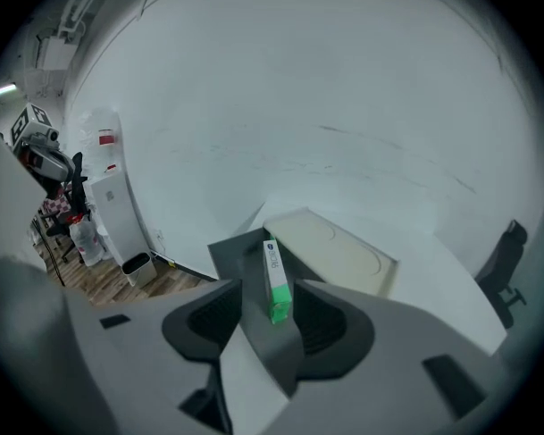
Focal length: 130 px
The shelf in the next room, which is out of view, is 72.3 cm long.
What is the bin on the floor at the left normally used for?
Holding rubbish
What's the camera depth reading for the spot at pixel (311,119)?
368 mm
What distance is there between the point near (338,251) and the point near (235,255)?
178 mm
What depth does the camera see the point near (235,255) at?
238 mm
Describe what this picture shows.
A wide-angle view from a gripper shows a small white and green box in a grey tray on a white table, with a white wall behind and some equipment and a bin off to the left.
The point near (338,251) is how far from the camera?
201 mm
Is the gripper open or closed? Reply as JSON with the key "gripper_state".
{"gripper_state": "open"}
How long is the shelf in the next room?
The shelf in the next room is 72.3 cm long.
